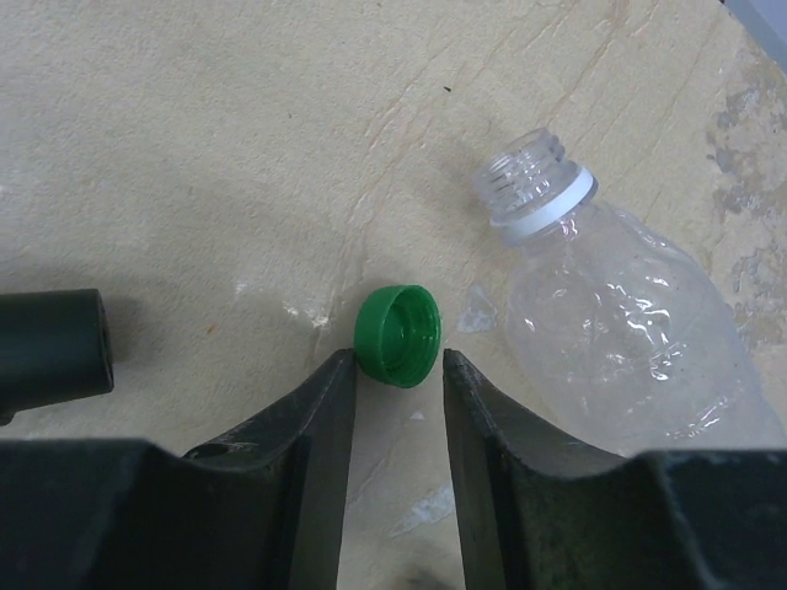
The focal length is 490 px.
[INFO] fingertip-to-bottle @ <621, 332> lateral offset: right by 0.06 metres
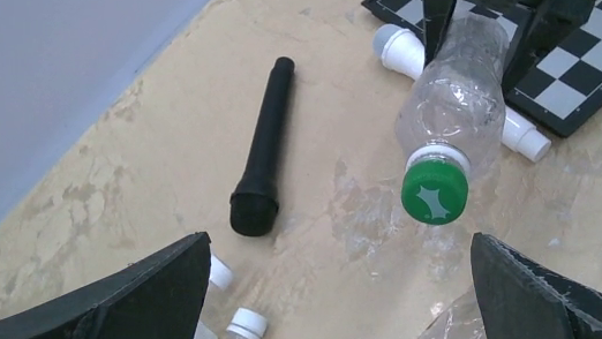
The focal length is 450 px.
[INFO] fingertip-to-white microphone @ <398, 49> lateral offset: right by 0.05 metres
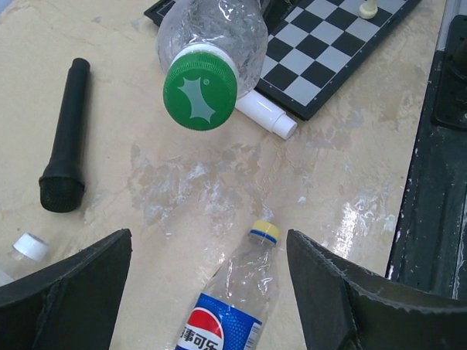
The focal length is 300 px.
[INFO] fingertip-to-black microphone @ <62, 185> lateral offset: left by 0.17 metres
